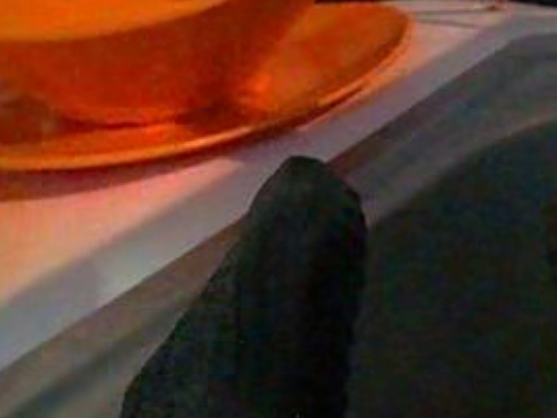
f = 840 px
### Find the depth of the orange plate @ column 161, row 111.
13.1 inches

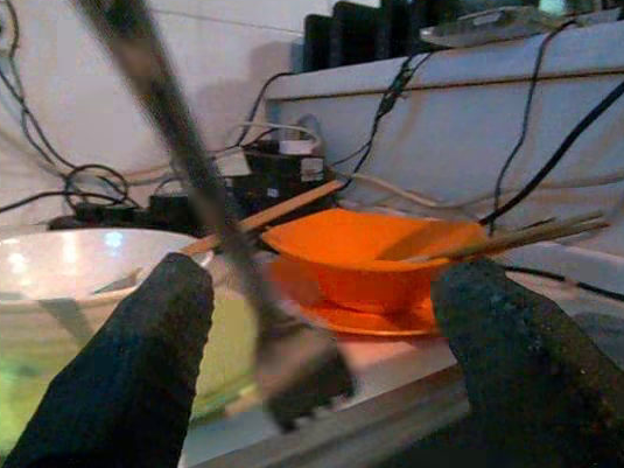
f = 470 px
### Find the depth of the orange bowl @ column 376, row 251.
17.8 inches

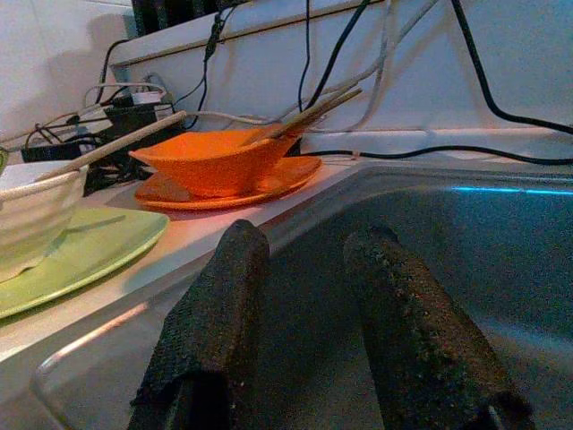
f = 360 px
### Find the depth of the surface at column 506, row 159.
15.2 inches

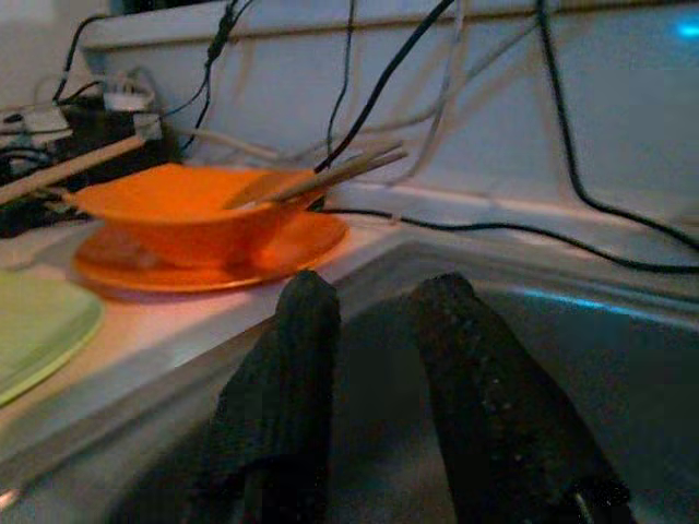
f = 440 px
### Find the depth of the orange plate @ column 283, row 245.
14.0 inches

